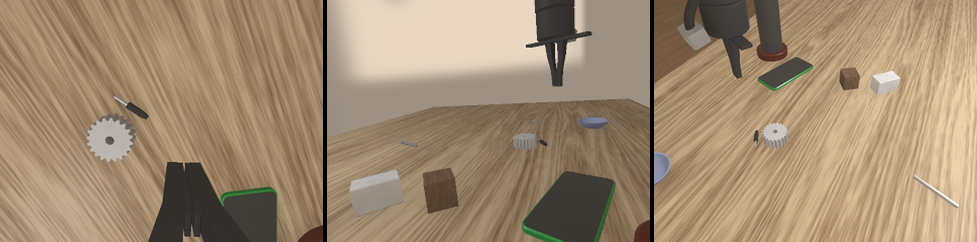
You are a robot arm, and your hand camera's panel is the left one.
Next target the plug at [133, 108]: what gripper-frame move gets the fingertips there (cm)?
Left by 4.6cm, up by 0.8cm and forward by 12.2cm
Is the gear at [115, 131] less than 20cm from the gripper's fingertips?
Yes
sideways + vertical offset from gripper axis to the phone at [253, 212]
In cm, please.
Right by 10.8cm and down by 13.2cm
